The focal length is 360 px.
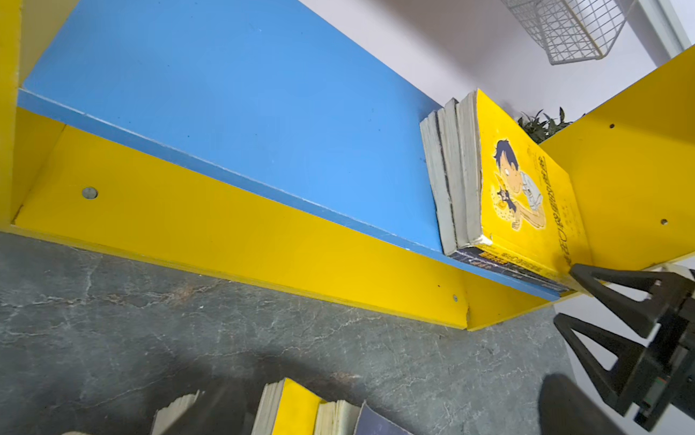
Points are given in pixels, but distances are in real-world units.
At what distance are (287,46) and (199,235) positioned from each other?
0.168m

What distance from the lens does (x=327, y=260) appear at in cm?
40.4

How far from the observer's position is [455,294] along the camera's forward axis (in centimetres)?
51.3

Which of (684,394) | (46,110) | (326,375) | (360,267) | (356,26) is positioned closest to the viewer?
(46,110)

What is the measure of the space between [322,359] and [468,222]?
19.0 cm

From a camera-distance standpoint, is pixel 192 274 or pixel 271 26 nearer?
pixel 271 26

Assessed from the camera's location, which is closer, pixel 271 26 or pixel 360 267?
pixel 271 26

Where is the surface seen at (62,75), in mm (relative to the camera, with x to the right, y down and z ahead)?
(-132, -63, 181)

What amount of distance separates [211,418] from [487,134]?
306mm

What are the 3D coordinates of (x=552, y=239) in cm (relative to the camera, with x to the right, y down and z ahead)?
(21.0, 2.0, 35.1)

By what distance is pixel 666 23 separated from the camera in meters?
0.481

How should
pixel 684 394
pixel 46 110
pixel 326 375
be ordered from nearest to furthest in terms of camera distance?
pixel 46 110 < pixel 684 394 < pixel 326 375

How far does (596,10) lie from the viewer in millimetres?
494

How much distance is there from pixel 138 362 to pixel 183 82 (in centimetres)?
18.7

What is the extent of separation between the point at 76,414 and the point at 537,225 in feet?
1.245

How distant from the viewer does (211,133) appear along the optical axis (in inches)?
8.54

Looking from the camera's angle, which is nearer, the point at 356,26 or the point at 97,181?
the point at 97,181

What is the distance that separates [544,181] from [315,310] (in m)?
0.282

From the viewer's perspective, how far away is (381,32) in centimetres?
55.0

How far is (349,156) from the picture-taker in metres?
0.286

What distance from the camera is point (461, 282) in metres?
0.532

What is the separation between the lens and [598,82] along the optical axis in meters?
0.621

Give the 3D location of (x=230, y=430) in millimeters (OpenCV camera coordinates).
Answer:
(-27, 48, 94)
